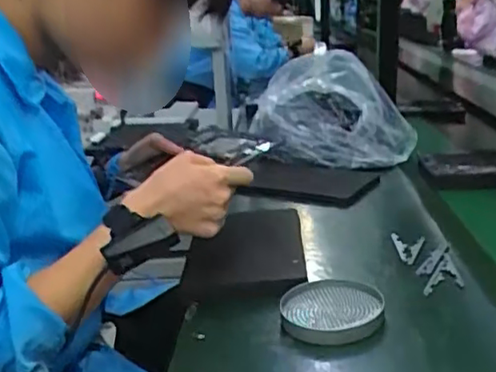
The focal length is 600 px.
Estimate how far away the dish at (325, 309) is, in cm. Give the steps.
Edge pixels: (279, 311), (384, 311)
Actual span ~ 11.8 cm
Apparent span = 384 - 279 = 105 px
Depth = focal length * actual span / apparent span = 600 * 11.8 / 105 = 67.4 cm
